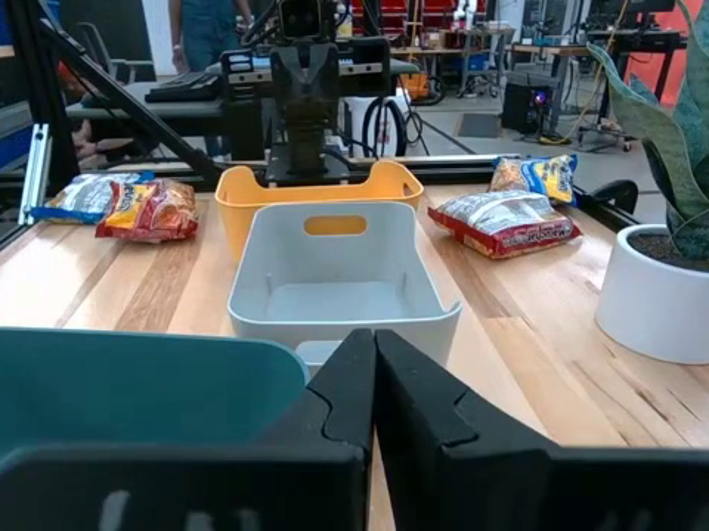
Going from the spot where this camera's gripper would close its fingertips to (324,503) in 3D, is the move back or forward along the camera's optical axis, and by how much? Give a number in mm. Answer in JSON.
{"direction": "back", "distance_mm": 76}

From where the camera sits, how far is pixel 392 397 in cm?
8.3

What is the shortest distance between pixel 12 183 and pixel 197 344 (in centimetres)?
57.6

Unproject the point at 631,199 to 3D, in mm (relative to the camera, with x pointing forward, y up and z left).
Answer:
(673, 90, -378)

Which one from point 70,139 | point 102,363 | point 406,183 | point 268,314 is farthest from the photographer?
point 70,139

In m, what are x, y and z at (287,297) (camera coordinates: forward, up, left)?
(0.452, -0.030, 0.065)

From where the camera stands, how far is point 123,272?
0.484 metres

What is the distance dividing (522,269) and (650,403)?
0.657ft

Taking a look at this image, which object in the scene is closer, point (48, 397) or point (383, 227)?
point (48, 397)

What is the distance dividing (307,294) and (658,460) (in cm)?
42.7

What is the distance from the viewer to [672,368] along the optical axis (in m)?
0.370

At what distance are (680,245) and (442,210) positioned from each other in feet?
0.847

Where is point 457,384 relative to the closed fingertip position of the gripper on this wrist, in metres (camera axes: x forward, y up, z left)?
(-0.033, 0.000, -0.013)

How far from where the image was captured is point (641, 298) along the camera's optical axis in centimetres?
37.1

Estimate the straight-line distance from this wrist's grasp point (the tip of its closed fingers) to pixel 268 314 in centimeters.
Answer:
32.4

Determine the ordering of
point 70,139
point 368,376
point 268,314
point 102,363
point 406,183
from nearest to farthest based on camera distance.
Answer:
point 368,376, point 102,363, point 268,314, point 406,183, point 70,139

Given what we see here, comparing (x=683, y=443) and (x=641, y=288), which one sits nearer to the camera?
(x=683, y=443)

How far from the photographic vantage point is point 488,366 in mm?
365

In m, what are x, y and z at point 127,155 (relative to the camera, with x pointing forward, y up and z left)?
(0.849, 0.203, 0.419)

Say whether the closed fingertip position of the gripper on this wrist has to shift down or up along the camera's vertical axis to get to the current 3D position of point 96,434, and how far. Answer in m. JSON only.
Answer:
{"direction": "down", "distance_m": 0.085}

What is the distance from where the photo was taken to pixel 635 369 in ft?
1.202

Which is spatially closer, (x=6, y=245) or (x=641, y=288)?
(x=641, y=288)

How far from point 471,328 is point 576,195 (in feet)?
1.300

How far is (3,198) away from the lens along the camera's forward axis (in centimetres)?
63.5

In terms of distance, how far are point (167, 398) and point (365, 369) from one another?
222 millimetres

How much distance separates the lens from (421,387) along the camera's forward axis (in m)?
0.075

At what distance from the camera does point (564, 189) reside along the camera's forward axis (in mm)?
679
